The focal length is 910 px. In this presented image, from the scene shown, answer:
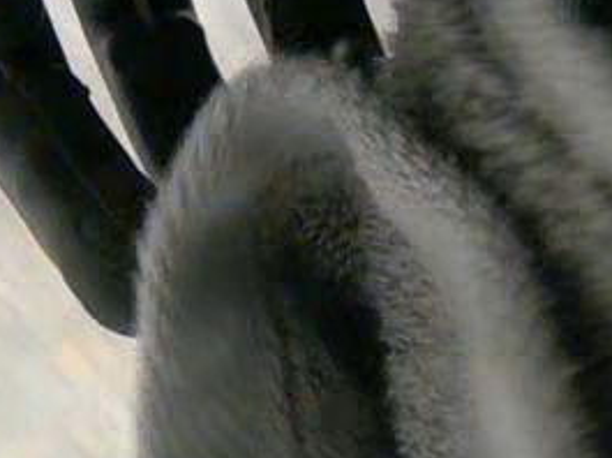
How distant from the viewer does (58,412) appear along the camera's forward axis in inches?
26.16

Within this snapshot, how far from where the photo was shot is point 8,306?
65.9cm

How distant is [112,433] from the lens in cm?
67.0

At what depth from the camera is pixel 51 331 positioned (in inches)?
26.13
